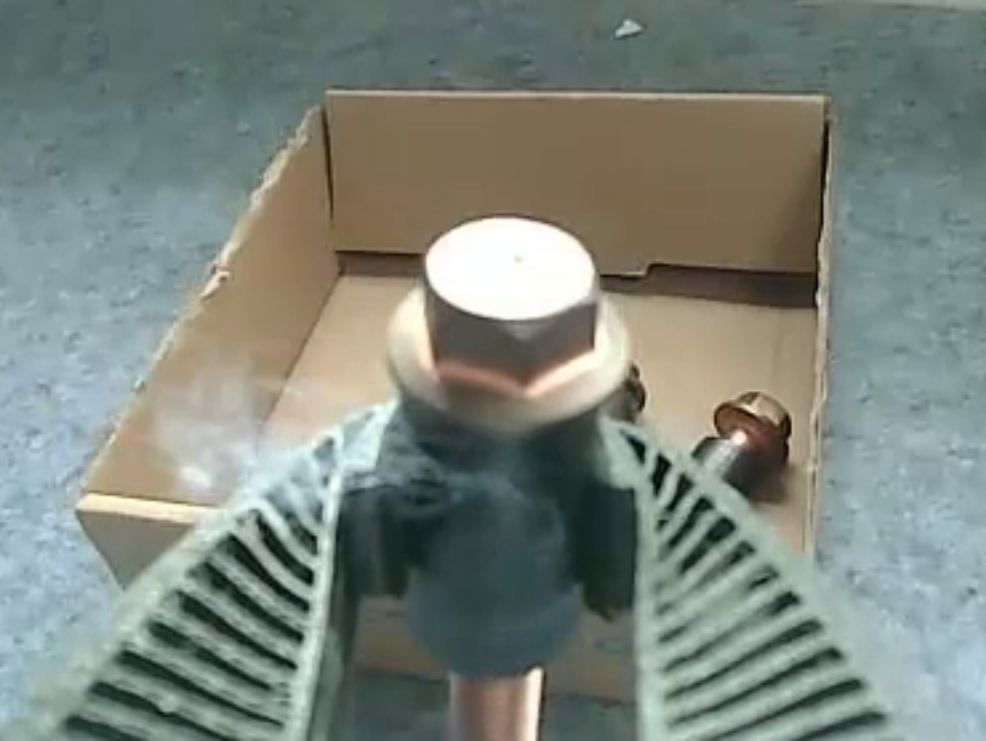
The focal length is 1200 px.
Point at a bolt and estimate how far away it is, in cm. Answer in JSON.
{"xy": [752, 449], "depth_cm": 28.7}
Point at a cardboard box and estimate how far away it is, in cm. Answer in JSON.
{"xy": [699, 195], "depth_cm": 34.3}
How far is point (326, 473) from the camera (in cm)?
10.6
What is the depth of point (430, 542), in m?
0.104
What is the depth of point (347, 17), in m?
0.515
